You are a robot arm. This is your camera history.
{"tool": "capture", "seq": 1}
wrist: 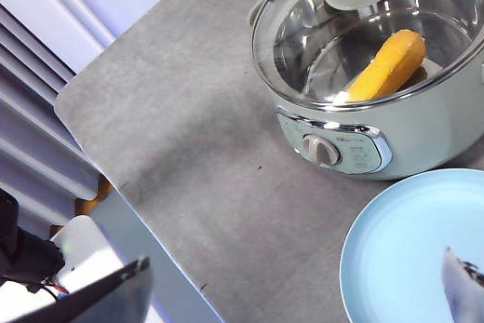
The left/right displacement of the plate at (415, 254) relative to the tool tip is 11.0 cm right.
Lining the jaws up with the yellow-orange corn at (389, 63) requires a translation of 8.8 cm right and 3.6 cm up.
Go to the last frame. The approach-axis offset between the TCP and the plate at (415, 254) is 23.8 cm.
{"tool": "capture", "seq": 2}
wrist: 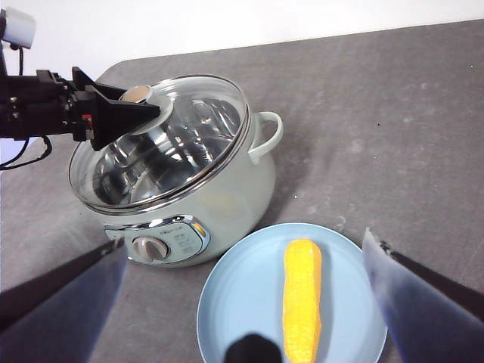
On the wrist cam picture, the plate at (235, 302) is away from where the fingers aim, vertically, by 20.3 cm down.
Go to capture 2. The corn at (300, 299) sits 23.4 cm from the gripper's fingertips.
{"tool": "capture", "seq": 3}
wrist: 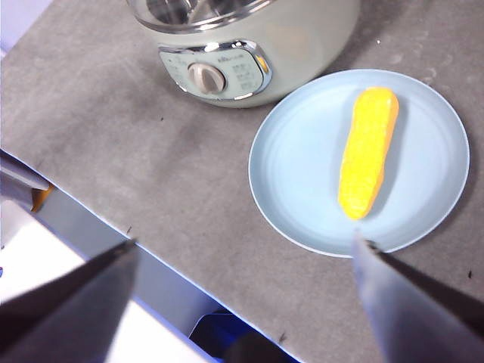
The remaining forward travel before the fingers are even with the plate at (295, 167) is 22.8 cm.
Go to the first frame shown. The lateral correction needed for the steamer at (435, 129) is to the right.
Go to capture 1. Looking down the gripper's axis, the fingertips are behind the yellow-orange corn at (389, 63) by 31.9 cm.
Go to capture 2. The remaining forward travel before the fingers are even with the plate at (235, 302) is 20.4 cm.
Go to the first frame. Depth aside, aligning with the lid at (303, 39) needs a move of 0.4 cm right and 5.7 cm up.
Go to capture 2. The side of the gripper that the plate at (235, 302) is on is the left.
